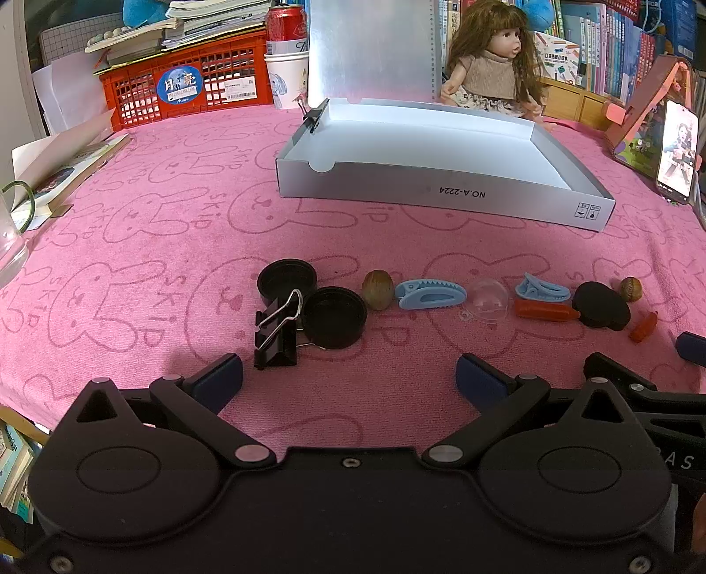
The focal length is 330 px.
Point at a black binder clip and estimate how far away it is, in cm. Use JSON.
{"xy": [276, 339], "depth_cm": 15.3}
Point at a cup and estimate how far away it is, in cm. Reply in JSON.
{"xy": [287, 70], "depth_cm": 44.1}
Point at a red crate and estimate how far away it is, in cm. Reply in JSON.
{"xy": [131, 86], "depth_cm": 46.9}
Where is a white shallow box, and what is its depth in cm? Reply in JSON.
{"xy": [371, 150], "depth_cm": 33.2}
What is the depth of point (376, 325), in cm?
17.4
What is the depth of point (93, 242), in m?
0.231
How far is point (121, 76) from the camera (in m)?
0.449
